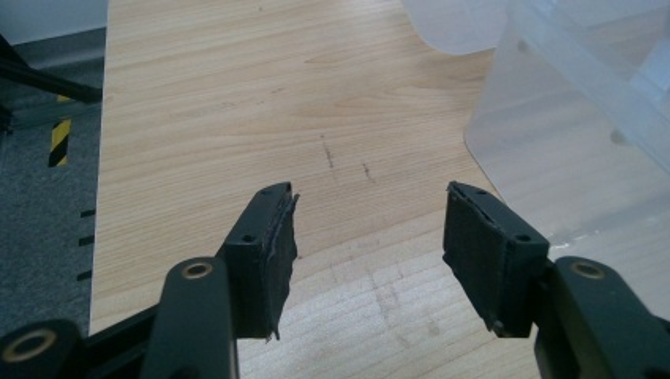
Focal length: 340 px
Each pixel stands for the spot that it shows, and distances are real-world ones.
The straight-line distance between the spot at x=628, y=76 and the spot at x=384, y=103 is 15.5 cm.
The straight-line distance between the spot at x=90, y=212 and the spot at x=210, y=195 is 88.9 cm.
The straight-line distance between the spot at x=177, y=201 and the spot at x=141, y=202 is 2.3 cm.
